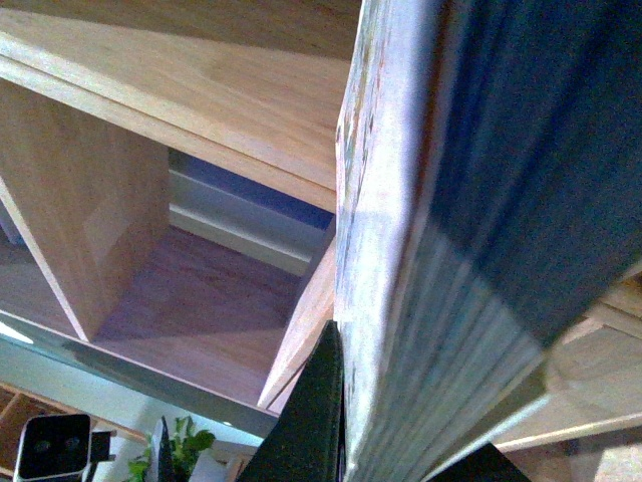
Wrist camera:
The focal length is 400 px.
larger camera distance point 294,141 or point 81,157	point 81,157
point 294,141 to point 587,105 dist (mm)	205
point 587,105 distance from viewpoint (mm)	61
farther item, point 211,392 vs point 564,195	point 211,392
